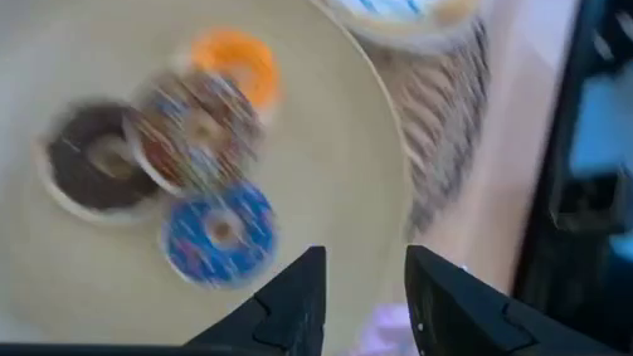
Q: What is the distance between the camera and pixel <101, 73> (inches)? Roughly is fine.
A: 7in
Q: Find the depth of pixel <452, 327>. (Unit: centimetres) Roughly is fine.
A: 7cm
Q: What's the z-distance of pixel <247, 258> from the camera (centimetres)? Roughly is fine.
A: 17cm
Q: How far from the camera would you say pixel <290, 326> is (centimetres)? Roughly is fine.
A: 6cm
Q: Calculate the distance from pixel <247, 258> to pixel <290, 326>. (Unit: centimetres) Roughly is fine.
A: 12cm
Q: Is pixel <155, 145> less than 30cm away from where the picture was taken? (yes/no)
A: yes
